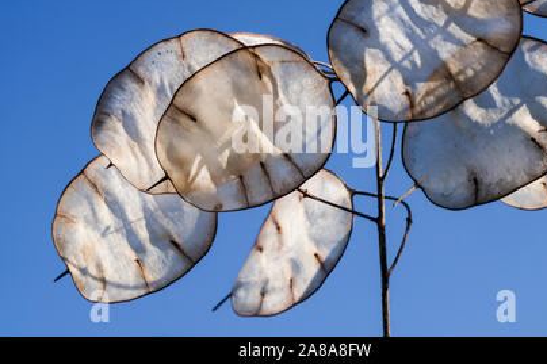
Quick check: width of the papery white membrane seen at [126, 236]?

Close to 0.034 meters.

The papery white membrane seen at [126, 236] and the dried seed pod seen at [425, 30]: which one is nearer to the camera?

The dried seed pod is closest.

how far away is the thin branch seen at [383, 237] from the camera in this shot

Approximately 0.242 meters.

